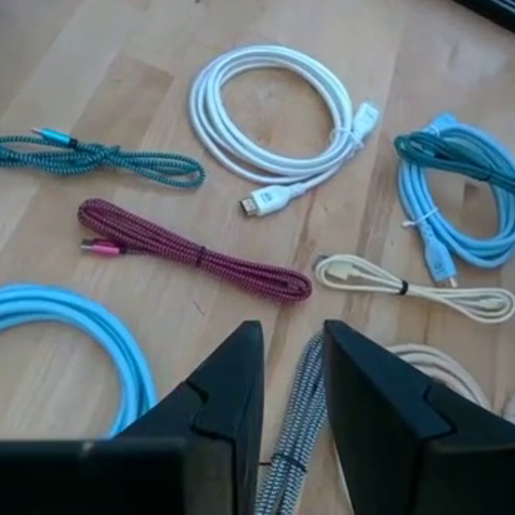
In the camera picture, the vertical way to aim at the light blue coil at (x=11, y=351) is down.
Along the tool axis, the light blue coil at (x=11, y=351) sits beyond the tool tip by 15 centimetres.
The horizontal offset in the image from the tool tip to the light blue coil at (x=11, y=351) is 15 centimetres left.
